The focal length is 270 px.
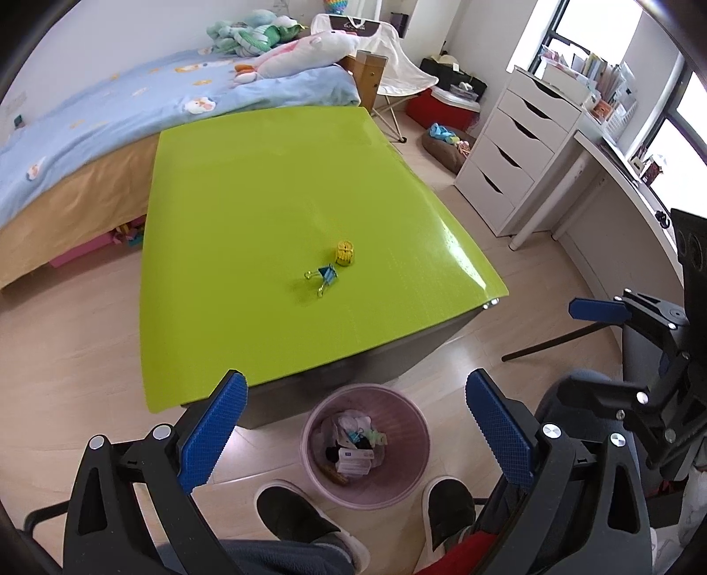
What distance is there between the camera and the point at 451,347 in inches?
28.98

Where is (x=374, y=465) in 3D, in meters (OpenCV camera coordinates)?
(0.037, 0.356, 0.510)

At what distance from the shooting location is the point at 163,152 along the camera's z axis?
0.37 metres

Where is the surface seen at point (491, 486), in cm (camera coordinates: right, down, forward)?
(36.6, 50.8, 54.5)

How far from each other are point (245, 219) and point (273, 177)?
0.10 metres

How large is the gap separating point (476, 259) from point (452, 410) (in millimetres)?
446

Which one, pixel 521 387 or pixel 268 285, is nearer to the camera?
pixel 268 285

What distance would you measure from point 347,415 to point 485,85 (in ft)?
6.43

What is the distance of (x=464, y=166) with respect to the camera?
1.08 meters

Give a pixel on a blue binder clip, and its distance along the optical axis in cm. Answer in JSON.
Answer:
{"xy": [326, 275], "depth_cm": 27.5}

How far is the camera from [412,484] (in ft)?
1.15

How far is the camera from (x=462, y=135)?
53.72 inches

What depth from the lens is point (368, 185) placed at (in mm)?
402

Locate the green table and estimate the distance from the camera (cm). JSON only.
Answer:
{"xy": [265, 186], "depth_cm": 35.5}

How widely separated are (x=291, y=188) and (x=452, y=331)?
32.1cm

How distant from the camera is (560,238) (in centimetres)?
120.3

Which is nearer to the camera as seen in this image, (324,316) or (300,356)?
(300,356)

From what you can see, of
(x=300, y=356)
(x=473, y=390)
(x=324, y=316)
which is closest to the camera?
(x=473, y=390)

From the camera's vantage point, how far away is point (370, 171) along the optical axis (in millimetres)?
427
